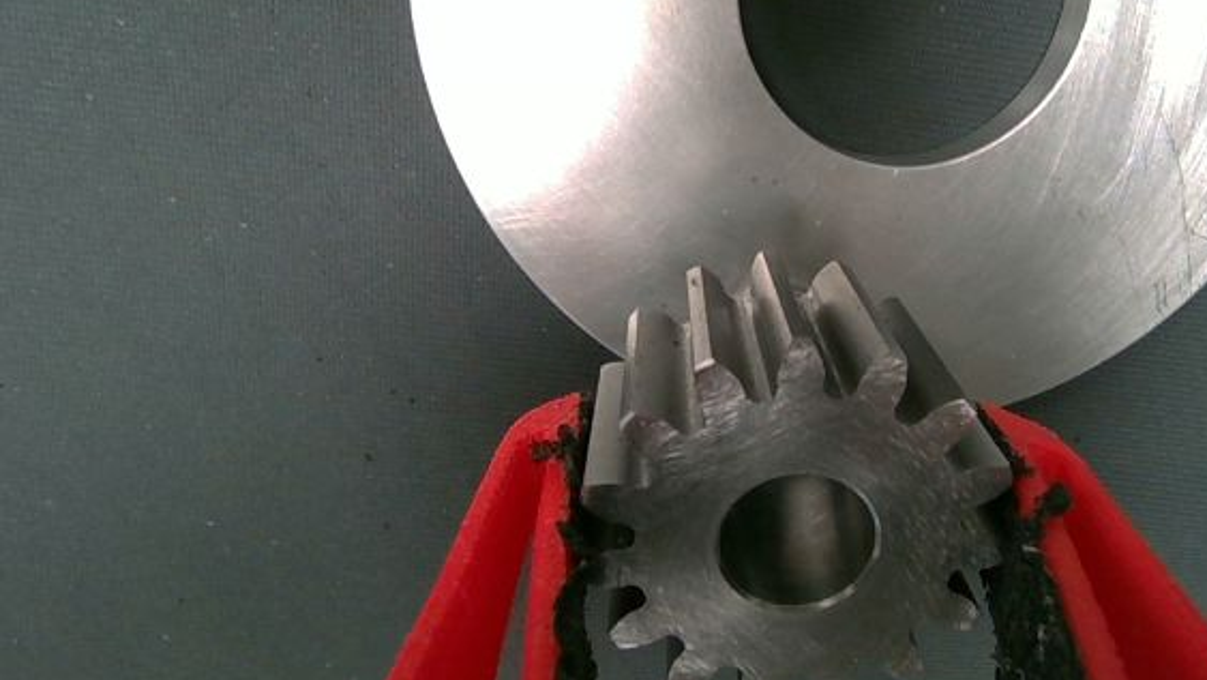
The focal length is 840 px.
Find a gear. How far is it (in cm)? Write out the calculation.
Position in the image: (794, 457)
Opposite edges: (587, 456), (983, 517)
Size in the image = √((983 - 587)² + (517 - 456)²) = 401 px
True size ≈ 3.9 cm
Depth = focal length · true size / size in the image = 840 · 3.9 / 401 = 8.2 cm
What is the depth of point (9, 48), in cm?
11.2
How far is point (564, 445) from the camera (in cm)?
8.2
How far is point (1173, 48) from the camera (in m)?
0.119
